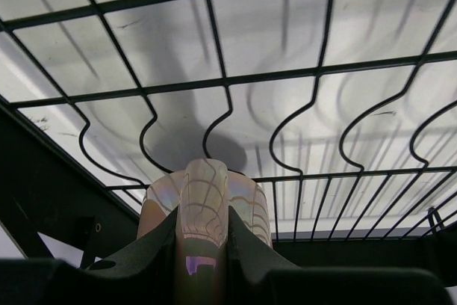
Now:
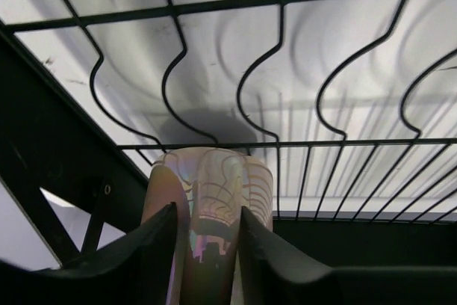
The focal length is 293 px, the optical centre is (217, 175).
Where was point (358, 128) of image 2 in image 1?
[318, 161]
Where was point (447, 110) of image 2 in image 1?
[390, 143]
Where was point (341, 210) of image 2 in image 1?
[316, 230]
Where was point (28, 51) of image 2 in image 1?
[27, 120]
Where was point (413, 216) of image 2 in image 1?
[382, 233]
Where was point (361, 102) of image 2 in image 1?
[315, 141]
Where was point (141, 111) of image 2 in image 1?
[127, 154]
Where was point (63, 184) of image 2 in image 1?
[58, 227]
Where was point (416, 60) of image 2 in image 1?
[352, 108]
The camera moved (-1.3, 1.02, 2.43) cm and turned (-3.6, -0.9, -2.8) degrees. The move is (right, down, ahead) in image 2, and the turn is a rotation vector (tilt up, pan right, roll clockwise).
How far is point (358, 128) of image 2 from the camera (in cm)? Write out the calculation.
Match in image 1: (318, 161)
Lens distortion: small
Corrected for the turn = (318, 161) rotated by (3.6, 0.9, 2.8) degrees = (325, 147)
Parallax in x = 325 - 358 = -33 px
Pixels from centre = 325 - 217 = 108 px
Depth = (focal length × move right - pixels from centre × move ahead) / parallax = (293 × (-1.3) - 108 × 2.43) / (-33) = (-380.9 - 262.44) / (-33) = -643.34 / (-33) = 19.5 cm
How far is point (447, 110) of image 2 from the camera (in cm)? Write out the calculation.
Match in image 1: (390, 143)
Lens distortion: small
Corrected for the turn = (390, 143) rotated by (3.6, 0.9, 2.8) degrees = (400, 133)
Parallax in x = 400 - 447 = -47 px
Pixels from centre = 400 - 217 = 183 px
Depth = (focal length × move right - pixels from centre × move ahead) / parallax = (293 × (-1.3) - 183 × 2.43) / (-47) = (-380.9 - 444.69) / (-47) = -825.59 / (-47) = 17.6 cm
